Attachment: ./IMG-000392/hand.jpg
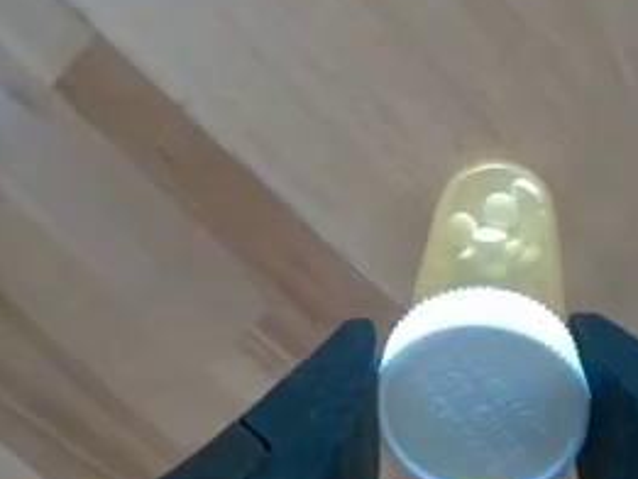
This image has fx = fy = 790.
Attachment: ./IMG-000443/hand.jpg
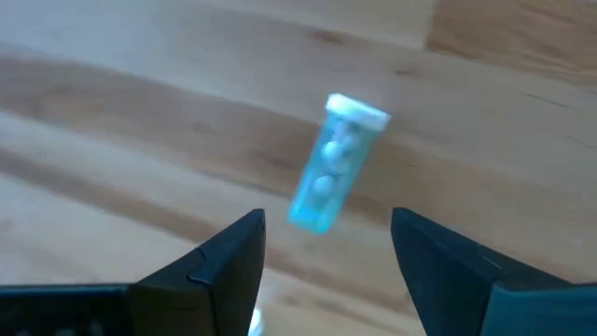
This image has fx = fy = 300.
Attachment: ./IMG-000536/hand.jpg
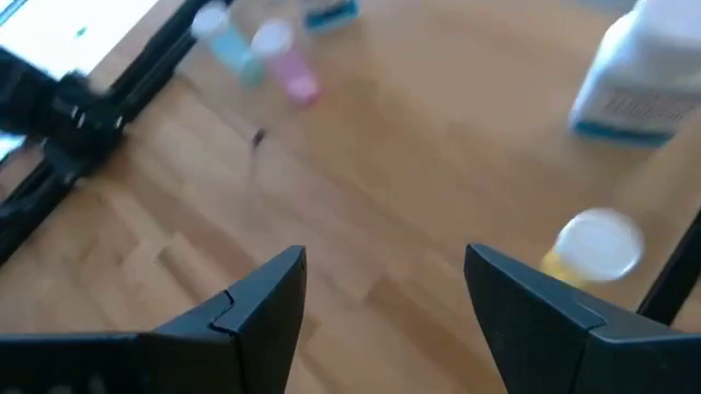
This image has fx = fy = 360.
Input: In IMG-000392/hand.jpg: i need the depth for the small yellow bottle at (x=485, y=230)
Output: Estimated at 0.121 metres.
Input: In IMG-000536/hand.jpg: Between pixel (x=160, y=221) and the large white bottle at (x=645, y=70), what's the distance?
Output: Somewhere around 0.506 metres.
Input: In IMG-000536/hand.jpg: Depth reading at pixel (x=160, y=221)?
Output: The camera is 0.467 metres from pixel (x=160, y=221).
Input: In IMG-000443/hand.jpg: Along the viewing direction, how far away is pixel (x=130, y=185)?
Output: 0.183 metres, roughly.
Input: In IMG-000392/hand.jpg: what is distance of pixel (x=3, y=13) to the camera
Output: Close to 0.297 metres.
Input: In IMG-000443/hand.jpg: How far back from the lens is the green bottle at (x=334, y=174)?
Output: That's 0.155 metres.
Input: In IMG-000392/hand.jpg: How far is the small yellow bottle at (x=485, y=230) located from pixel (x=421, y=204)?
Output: Close to 0.033 metres.
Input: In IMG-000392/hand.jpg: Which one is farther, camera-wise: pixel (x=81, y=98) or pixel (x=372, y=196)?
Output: Pixel (x=81, y=98) sits farther back.
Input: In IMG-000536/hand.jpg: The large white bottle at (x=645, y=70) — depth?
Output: The depth is 0.150 metres.
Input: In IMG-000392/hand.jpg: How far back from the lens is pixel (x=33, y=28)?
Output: It's roughly 0.298 metres from the lens.
